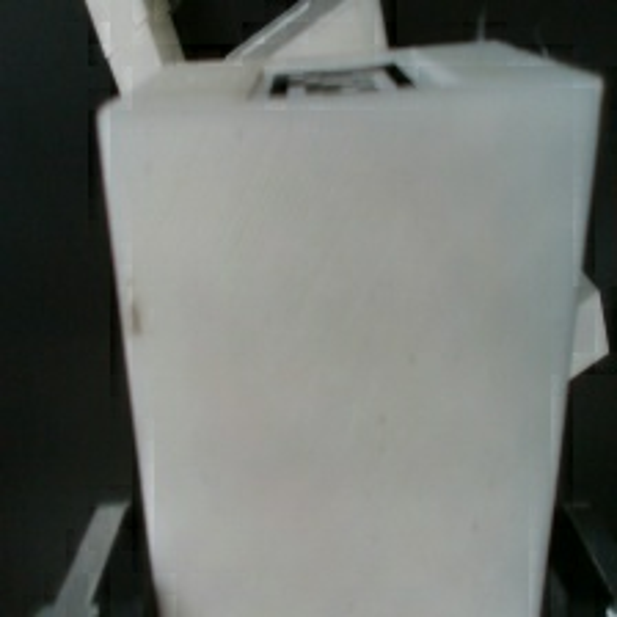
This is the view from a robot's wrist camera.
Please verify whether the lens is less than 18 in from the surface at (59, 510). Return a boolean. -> true
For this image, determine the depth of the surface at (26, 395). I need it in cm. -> 25.6 cm
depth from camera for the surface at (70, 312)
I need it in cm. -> 24.4 cm
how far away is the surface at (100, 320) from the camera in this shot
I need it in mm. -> 245 mm
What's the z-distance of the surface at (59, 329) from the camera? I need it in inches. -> 9.7 in
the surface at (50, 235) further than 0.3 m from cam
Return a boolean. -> false
